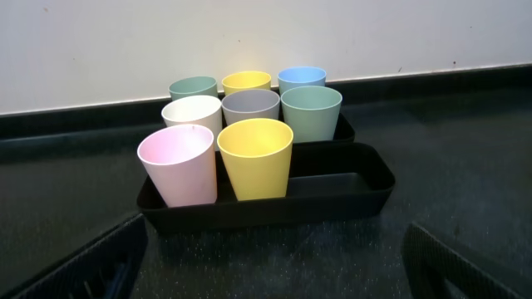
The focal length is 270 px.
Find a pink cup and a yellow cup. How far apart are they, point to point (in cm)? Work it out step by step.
Pink cup: pixel (179, 167), depth: about 25.0 cm
Yellow cup: pixel (255, 158), depth: about 24.2 cm
Gap in the image plane: about 7.2 cm
Depth gap = 25.0 - 24.2 = 0.8 cm
Distance = sqrt(gap in the image plane^2 + depth gap^2) = sqrt(7.2^2 + 0.8^2) = 7.2 cm
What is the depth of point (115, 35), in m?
0.424
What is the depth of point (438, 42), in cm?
46.4
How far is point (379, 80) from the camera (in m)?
0.478
